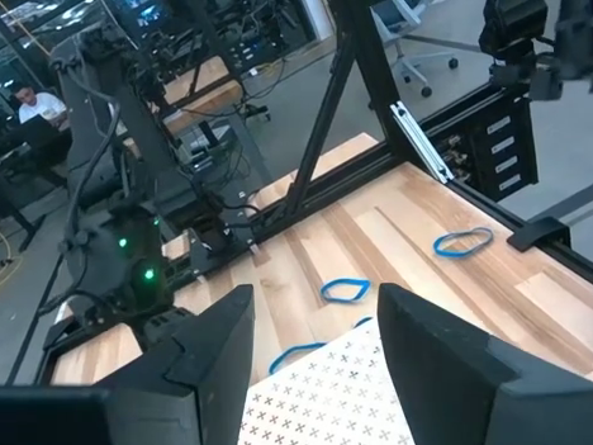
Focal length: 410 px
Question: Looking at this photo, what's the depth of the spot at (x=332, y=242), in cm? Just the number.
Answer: 65.2

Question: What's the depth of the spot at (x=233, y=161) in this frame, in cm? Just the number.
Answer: 297.1

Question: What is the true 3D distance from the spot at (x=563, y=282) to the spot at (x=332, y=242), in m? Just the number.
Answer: 0.313

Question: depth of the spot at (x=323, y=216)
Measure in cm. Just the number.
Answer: 72.1

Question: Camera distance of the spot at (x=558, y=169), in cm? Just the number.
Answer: 184.1

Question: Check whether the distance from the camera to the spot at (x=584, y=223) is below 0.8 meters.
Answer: no

